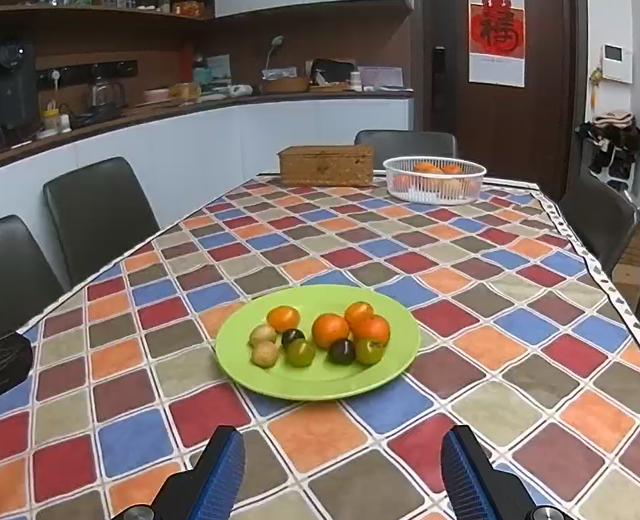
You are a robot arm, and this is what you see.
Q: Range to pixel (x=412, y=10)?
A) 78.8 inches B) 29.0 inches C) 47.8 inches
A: A
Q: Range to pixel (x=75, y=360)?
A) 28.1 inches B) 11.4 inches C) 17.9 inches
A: C
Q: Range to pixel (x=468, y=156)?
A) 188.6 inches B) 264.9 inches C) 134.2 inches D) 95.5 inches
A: D
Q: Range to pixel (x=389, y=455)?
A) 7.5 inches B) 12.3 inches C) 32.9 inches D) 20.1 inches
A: B
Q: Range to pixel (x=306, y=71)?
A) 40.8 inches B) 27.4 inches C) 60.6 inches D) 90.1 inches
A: D
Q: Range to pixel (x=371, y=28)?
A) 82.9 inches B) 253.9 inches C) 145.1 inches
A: A
